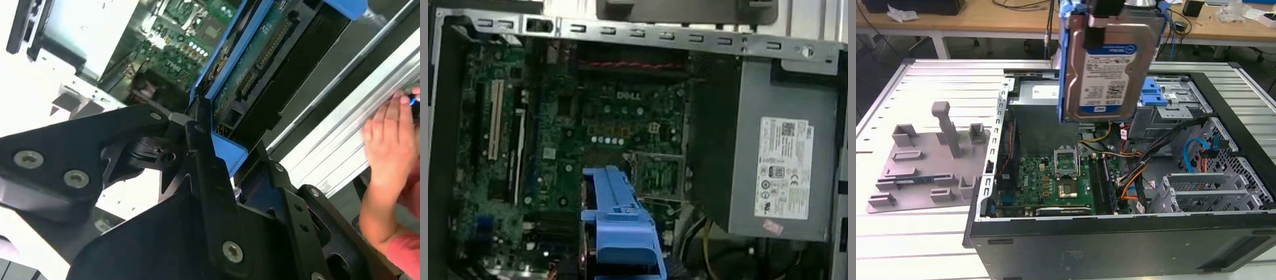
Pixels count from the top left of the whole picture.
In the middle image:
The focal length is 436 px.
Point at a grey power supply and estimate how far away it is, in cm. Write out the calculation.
Location: (778, 161)
Opposite edges: (756, 237), (774, 60)
Apparent size = sqrt((774 - 756)^2 + (237 - 60)^2) = 178 px
True size ≈ 13.8 cm
Distance from the camera = focal length * true size / apparent size = 436 * 13.8 / 178 = 33.8 cm
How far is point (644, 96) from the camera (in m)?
0.477
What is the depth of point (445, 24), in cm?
33.0
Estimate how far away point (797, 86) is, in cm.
33.8
